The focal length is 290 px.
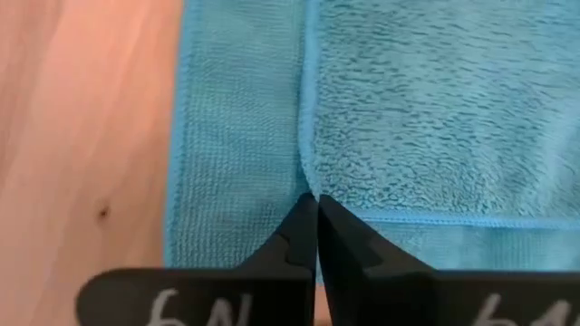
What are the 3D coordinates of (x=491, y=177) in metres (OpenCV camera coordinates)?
(0.087, 0.007, 0.126)

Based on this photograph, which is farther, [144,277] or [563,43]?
[563,43]

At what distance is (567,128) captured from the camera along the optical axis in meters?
0.133

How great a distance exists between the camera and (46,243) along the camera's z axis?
95mm

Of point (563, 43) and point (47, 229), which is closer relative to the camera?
point (47, 229)

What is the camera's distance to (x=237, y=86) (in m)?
0.105

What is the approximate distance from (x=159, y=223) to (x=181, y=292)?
0.240 feet

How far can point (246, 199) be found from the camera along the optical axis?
105 millimetres

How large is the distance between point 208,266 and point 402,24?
0.120 metres

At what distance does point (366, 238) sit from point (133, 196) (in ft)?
0.255

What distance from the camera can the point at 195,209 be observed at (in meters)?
0.101

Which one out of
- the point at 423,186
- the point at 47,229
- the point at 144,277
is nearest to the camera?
the point at 144,277

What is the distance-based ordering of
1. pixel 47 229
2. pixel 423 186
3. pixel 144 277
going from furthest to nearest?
pixel 423 186, pixel 47 229, pixel 144 277

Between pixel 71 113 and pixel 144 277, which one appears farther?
pixel 71 113

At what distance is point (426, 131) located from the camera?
0.120 metres

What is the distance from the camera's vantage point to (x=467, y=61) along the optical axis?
12.5 centimetres

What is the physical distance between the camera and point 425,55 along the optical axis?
0.121 m

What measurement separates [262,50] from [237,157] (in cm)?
4.0

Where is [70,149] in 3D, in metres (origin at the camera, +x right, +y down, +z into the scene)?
(-0.072, -0.004, 0.095)

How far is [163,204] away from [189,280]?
2.88 inches

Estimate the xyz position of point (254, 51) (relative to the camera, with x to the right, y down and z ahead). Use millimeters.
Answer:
(-13, -40, 107)

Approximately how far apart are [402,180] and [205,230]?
7.8 centimetres

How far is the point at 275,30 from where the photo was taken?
0.357ft
